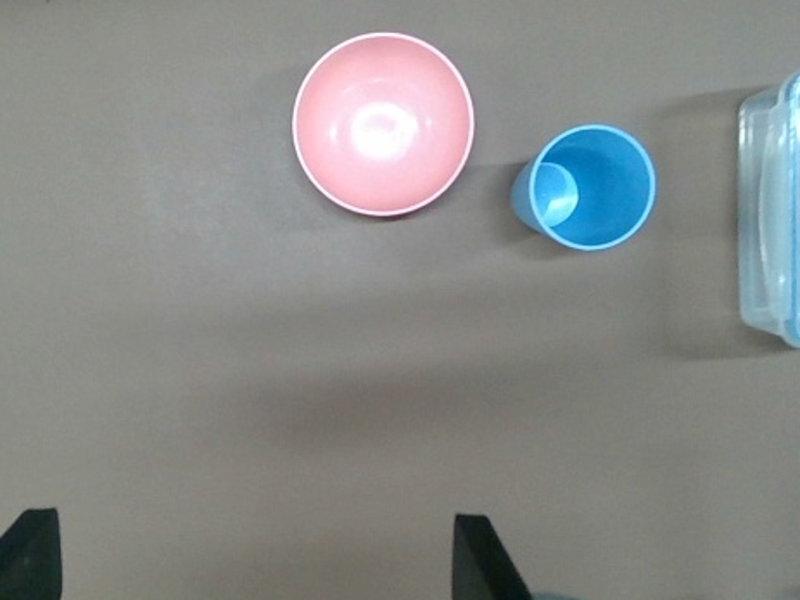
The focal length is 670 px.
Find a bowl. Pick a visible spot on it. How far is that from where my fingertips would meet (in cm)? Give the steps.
Where the fingertips would meet: at (262, 528), depth ≈ 16.4 cm
Bowl: at (384, 116), depth ≈ 54.2 cm
Ahead = object depth - fingertip depth = 54.2 - 16.4 = 37.8 cm
Right of the fingertips ≈ 7.4 cm
Down from the fingertips ≈ -19.6 cm
Straight-line distance = √(ahead² + right² + down²) = √(37.8² + 7.4² + (-19.6)²) = 43.2 cm
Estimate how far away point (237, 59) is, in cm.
55.7
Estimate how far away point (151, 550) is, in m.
0.592
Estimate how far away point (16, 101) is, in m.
0.568
